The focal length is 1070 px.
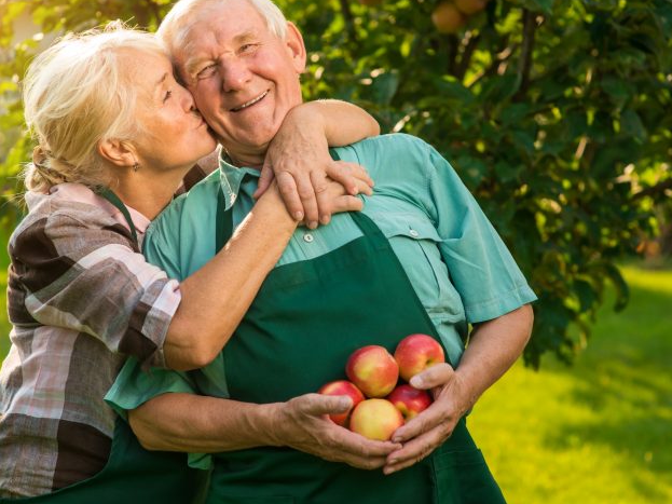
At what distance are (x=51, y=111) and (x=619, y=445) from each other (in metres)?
4.22

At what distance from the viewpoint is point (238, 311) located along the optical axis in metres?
2.06

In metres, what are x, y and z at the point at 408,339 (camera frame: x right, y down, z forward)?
(0.14, 0.17, 2.14)

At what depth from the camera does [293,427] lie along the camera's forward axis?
2.04 meters

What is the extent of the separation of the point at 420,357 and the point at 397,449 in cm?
19

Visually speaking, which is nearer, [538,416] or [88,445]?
[88,445]

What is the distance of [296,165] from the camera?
2.22 meters

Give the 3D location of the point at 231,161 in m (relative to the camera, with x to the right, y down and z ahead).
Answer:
(-0.24, -0.21, 2.47)

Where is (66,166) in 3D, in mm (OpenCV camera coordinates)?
(-588, -186, 2325)

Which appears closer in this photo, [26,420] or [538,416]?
[26,420]

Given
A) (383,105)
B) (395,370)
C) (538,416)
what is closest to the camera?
(395,370)

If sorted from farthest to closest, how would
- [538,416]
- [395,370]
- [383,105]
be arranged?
1. [538,416]
2. [383,105]
3. [395,370]

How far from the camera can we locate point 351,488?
2.19 m

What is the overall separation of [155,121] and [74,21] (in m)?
1.41

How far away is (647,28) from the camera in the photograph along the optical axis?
327 cm

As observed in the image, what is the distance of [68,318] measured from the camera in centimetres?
213

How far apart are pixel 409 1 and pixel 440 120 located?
75cm

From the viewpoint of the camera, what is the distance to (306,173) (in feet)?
7.24

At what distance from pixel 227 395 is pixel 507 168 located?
134cm

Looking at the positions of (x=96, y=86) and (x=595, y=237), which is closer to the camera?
(x=96, y=86)

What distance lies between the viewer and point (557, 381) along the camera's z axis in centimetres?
704

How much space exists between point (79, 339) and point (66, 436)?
0.67ft

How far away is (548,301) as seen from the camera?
11.5 ft
